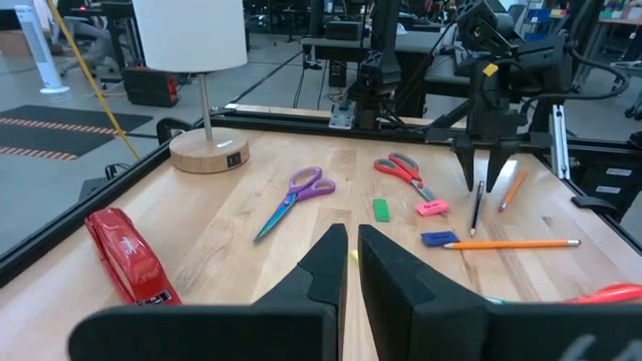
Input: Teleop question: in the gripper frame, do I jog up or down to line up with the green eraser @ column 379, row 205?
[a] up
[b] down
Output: b
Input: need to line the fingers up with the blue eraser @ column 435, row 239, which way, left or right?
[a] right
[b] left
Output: a
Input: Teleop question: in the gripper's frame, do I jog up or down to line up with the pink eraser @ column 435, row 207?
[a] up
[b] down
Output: b
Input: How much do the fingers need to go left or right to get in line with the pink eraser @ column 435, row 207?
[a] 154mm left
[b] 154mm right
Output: b
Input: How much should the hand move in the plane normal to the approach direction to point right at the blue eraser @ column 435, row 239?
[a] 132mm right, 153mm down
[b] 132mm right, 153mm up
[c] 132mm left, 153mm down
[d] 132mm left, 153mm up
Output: a
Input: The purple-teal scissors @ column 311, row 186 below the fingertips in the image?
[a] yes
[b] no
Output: b
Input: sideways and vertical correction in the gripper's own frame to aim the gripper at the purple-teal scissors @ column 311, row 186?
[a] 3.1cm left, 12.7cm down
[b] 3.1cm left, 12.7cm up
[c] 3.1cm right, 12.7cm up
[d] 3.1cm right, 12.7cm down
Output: a
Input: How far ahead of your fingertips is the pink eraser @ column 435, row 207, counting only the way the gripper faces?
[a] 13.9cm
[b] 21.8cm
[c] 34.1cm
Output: c
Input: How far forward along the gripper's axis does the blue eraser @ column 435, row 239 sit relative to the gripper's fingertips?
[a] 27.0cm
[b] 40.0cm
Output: a
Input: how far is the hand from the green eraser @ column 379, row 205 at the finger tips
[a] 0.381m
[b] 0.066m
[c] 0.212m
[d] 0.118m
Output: a
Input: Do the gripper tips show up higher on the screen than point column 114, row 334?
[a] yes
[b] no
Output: a
